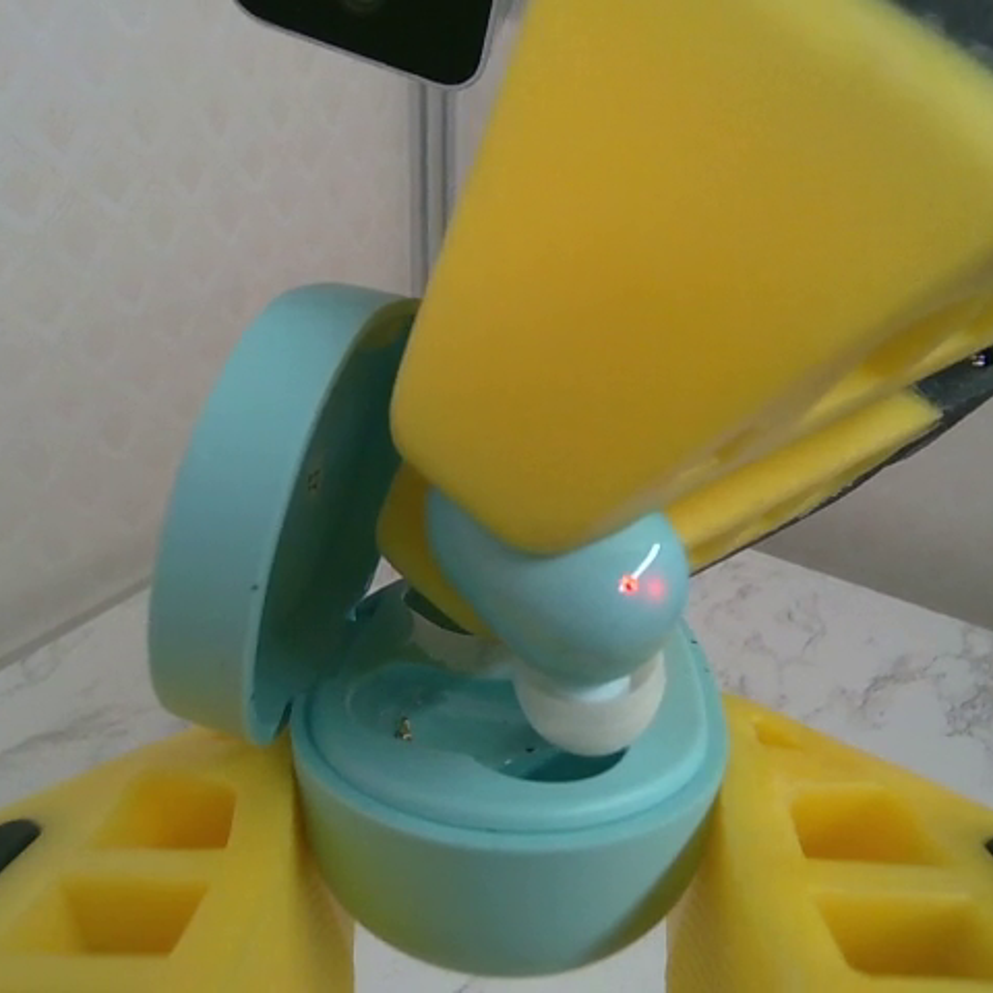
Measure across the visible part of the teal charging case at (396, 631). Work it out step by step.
Actual size: about 5.2 cm
Endpoints: (206, 404), (645, 929)
Size in the image = sqrt((645 - 206)^2 + (929 - 404)^2) = 684 px
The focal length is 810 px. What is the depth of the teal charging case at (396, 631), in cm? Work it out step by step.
Distance = focal length * actual size / size in the image = 810 * 5.2 / 684 = 6.2 cm
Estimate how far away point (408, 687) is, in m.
0.07
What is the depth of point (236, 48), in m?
0.59
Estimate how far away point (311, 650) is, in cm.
7.4
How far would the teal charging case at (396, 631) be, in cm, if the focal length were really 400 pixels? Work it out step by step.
Distance = focal length * actual size / size in the image = 400 * 5.2 / 684 = 3.0 cm
